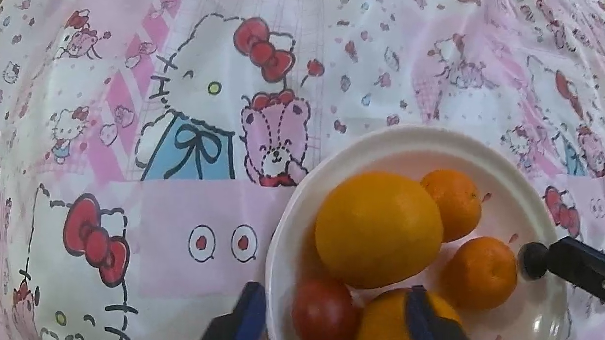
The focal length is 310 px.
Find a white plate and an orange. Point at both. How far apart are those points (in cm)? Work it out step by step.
White plate: at (515, 216), depth ≈ 19.1 cm
Orange: at (377, 225), depth ≈ 12.7 cm
Difference across the image ≈ 11.1 cm
Depth difference = 19.1 - 12.7 = 6.4 cm
Straight-line distance = sqrt(difference across the image^2 + depth difference^2) = sqrt(11.1^2 + 6.4^2) = 12.8 cm
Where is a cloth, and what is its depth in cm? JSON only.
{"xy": [179, 55], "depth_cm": 16.4}
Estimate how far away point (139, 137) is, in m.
0.14
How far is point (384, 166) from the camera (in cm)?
17.6
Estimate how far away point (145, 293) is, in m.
0.13
